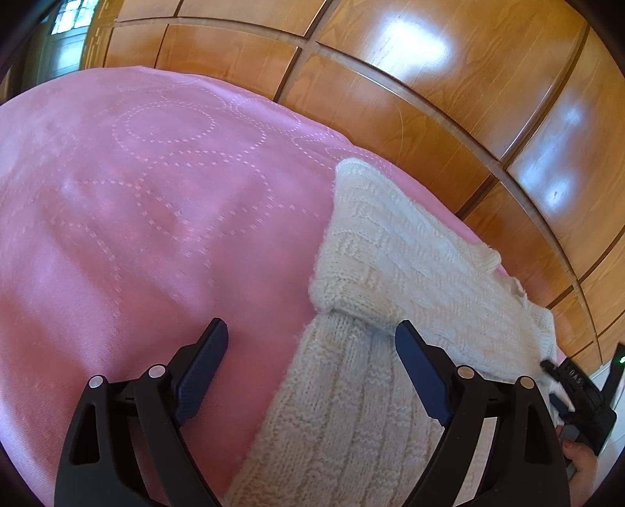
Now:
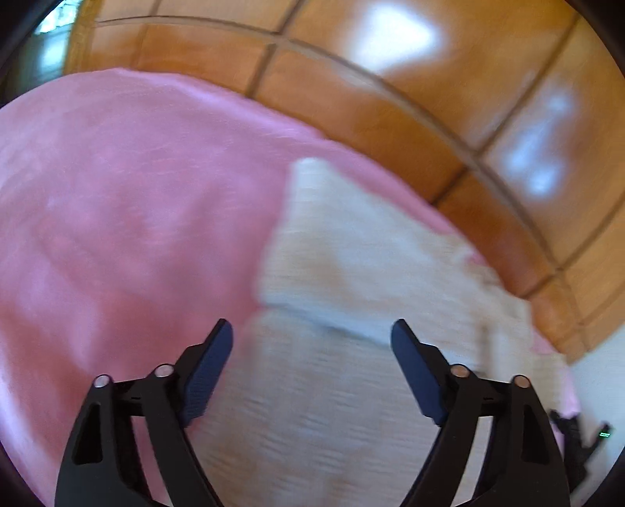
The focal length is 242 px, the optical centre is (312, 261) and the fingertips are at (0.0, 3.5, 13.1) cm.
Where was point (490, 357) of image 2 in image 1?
[525, 366]
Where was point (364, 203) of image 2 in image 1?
[407, 207]
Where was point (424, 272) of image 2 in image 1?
[464, 279]
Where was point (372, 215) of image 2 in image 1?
[414, 220]
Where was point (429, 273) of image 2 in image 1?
[469, 281]
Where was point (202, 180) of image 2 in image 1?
[236, 175]
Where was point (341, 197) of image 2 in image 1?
[385, 200]
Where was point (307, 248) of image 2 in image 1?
[358, 250]
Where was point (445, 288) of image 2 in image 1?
[483, 297]
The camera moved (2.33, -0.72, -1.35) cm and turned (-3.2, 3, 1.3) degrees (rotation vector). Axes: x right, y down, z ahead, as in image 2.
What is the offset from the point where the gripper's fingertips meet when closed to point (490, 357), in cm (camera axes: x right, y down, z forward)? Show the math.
In image 1: (525, 366)
Lens distortion: too large to triangulate
Depth by eye ≈ 18.8 cm
Right of the camera ≈ 18.6 cm
Down from the camera ≈ 10.1 cm
Offset = (right, down, depth) − fingertips = (18.6, 10.1, 18.8) − (0.0, 3.5, 13.1) = (18.6, 6.6, 5.7) cm
If I closed now, would that point be between the fingertips? no
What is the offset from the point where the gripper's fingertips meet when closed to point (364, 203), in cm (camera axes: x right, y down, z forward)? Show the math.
In image 1: (407, 207)
Lens distortion: too large to triangulate
Depth by eye ≈ 20.4 cm
Right of the camera ≈ 4.5 cm
Down from the camera ≈ -5.1 cm
Offset = (right, down, depth) − fingertips = (4.5, -5.1, 20.4) − (0.0, 3.5, 13.1) = (4.5, -8.6, 7.3) cm
If I closed now, would that point be between the fingertips? no
